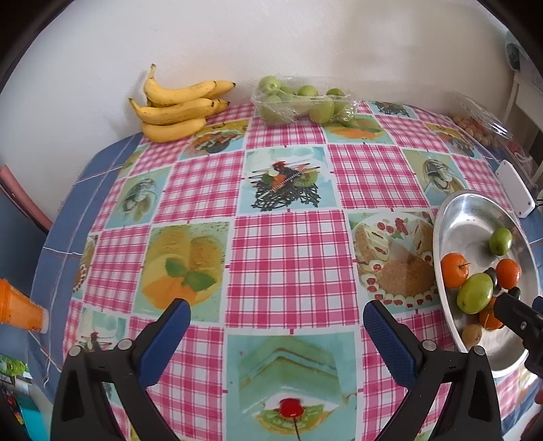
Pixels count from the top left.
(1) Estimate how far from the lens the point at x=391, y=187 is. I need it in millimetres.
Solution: 235 millimetres
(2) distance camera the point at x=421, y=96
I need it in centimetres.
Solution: 32.7 centimetres
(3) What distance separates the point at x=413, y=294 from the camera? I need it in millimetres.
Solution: 167 millimetres
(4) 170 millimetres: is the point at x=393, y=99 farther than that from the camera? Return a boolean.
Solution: true
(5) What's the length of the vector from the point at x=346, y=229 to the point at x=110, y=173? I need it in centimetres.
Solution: 50.2 centimetres
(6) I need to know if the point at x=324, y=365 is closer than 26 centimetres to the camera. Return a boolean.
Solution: true
